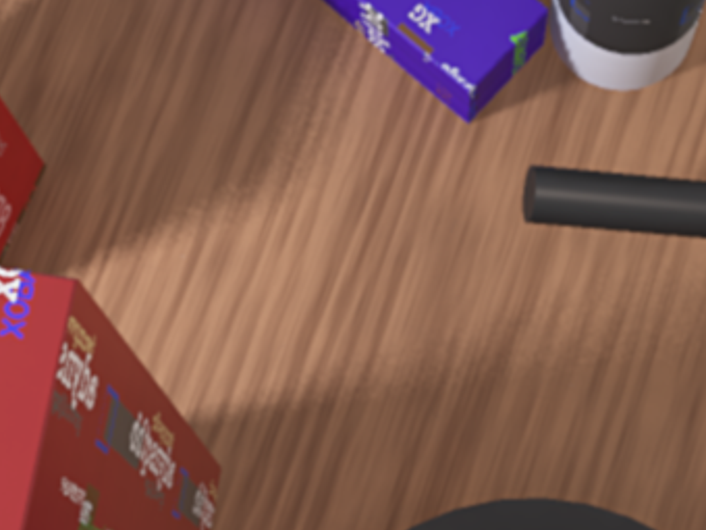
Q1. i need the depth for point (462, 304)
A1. 0.741 m

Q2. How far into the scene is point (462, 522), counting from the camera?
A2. 0.699 m

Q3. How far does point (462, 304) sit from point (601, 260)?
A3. 0.059 m

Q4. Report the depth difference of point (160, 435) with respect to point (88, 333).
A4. 0.123 m

